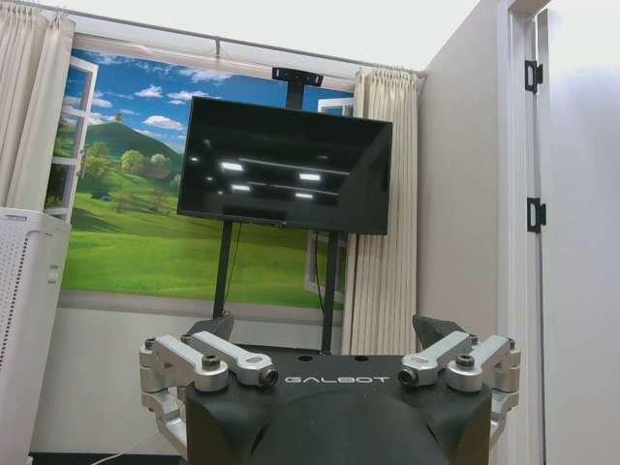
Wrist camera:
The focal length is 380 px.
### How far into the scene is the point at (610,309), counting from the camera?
Roughly 3.3 feet from the viewpoint.

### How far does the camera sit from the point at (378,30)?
It's about 6.3 feet away.

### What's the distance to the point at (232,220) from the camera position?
Its depth is about 5.5 feet.

